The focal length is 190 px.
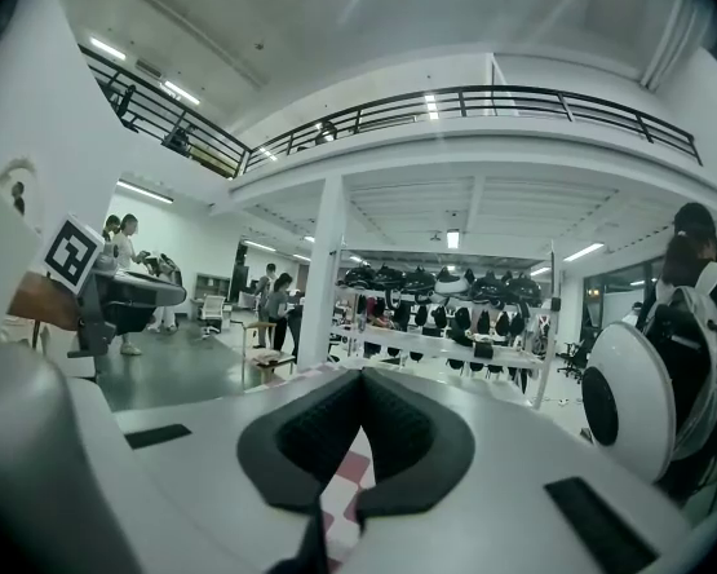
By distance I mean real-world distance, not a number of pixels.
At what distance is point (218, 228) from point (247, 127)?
8.772ft

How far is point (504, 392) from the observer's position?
1.423m

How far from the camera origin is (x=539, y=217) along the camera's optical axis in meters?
2.245

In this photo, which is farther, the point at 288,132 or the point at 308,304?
the point at 288,132

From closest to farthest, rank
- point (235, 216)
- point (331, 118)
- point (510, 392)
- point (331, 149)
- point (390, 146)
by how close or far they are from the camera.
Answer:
point (510, 392)
point (390, 146)
point (331, 149)
point (331, 118)
point (235, 216)

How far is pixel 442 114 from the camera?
1645 mm

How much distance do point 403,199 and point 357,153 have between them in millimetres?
1144

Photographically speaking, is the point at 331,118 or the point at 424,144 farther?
the point at 331,118

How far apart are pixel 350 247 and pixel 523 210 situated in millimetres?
2609

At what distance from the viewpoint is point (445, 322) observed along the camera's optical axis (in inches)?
79.12

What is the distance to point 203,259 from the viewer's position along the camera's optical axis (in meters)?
3.809

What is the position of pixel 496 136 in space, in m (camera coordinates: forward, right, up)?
(1.213, 1.228, 1.310)

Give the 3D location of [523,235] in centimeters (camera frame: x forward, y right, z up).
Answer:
(295.9, 314.1, 91.1)

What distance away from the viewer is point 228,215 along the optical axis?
415.9cm

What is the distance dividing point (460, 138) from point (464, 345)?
193.3 cm

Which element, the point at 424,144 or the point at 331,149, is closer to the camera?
the point at 424,144

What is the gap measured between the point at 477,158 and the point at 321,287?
6.084 feet

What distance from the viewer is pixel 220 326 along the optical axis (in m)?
4.042

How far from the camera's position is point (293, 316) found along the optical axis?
2.599m

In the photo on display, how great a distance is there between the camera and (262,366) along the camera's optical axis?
149.4cm

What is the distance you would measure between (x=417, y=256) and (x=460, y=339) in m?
0.943

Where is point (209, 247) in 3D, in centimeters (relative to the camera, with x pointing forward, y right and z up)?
(390.5, -347.6, 85.6)

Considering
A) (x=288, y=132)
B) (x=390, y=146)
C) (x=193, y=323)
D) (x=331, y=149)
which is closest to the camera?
(x=390, y=146)
